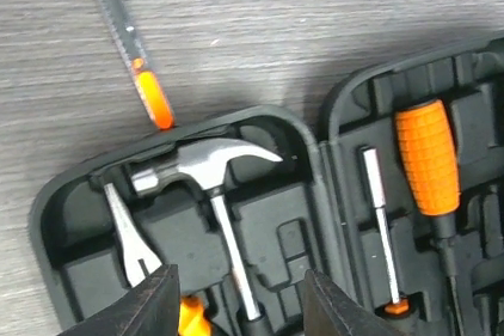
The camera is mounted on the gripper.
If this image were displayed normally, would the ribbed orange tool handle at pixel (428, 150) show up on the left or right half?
Right
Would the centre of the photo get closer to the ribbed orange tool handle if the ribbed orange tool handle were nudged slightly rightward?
No
